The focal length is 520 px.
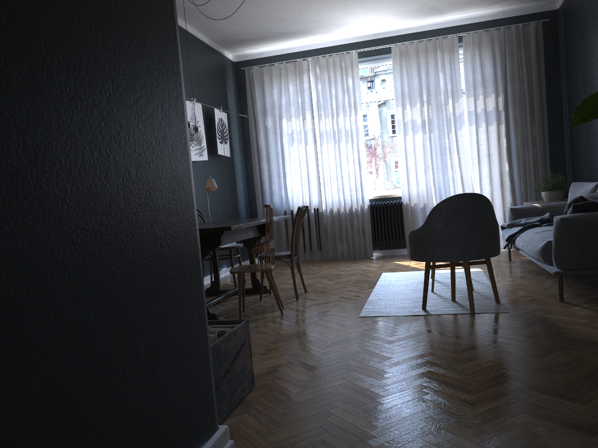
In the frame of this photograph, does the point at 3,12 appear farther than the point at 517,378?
No

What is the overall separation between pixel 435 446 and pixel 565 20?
20.1 feet

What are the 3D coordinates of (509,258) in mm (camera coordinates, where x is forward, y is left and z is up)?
(5649, -2297, -282)

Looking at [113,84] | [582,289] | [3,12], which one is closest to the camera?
[3,12]

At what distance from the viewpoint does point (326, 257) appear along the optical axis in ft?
23.6

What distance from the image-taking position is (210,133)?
6.47 m

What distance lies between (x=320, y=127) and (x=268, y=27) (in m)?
1.45

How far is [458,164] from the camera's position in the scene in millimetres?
6684

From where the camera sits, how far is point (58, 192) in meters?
1.13

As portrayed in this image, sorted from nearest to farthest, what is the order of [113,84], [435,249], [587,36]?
[113,84] → [435,249] → [587,36]

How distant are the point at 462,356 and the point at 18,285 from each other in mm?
2169

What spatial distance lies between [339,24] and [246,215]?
2.88 meters

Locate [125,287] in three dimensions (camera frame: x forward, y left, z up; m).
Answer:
(1.34, 0.45, -0.14)

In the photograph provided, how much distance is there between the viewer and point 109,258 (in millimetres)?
1287

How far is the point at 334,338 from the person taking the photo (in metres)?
3.17

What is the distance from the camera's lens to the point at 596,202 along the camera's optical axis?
11.9 feet

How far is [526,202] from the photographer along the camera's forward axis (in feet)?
19.4

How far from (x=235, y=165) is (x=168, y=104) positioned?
5.64 metres

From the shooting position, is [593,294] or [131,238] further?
[593,294]

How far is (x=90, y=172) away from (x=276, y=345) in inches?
82.5

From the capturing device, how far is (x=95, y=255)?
1.23 meters

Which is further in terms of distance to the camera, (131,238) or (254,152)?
(254,152)

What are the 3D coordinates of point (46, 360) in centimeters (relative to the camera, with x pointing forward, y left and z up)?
(106, 52, -26)
